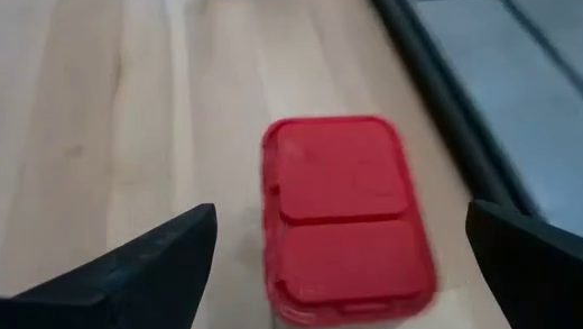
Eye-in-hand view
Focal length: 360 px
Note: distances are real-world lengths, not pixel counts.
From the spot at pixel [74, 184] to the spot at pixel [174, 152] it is 54 millimeters.
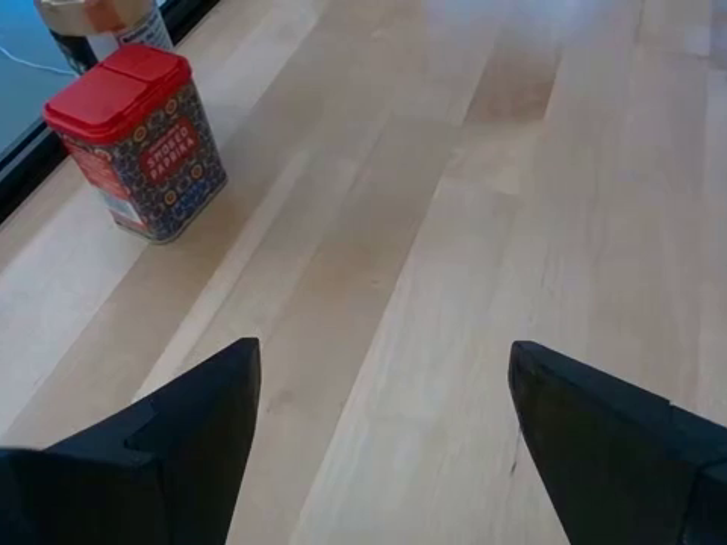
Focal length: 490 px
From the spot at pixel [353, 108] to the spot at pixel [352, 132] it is 25 millimeters.
